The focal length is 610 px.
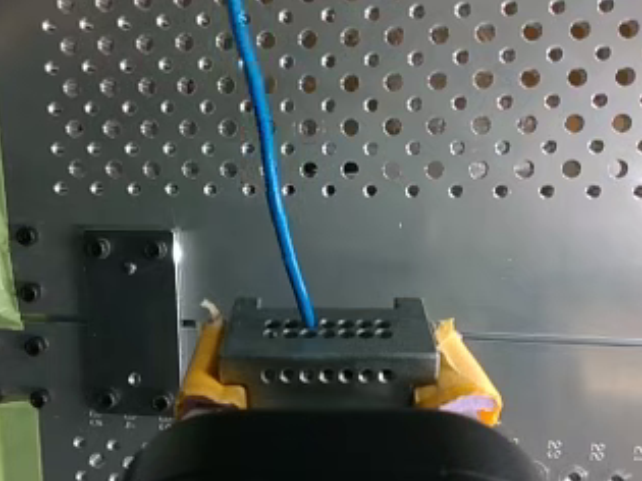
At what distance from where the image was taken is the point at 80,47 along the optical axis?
0.306 m

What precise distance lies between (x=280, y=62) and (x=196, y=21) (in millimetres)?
45

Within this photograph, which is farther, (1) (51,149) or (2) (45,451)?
(2) (45,451)

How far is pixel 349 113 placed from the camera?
291 millimetres

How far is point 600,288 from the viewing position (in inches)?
11.23

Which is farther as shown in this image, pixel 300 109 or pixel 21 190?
pixel 21 190

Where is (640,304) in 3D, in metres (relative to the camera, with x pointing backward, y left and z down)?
(-0.284, -0.147, 0.030)

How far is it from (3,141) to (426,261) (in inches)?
8.87

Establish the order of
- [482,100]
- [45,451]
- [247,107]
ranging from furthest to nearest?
[45,451]
[247,107]
[482,100]

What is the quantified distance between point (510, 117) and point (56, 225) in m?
0.233

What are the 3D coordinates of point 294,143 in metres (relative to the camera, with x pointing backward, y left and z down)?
(-0.297, 0.013, -0.047)

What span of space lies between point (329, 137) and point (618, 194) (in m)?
0.134

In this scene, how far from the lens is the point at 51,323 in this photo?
0.330 m

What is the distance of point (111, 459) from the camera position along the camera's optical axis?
0.335 metres

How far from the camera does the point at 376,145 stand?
0.294 meters

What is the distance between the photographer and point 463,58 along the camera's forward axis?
0.283m

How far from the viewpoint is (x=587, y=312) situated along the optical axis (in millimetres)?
288

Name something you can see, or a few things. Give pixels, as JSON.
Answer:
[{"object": "blue cable", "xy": [265, 157]}]
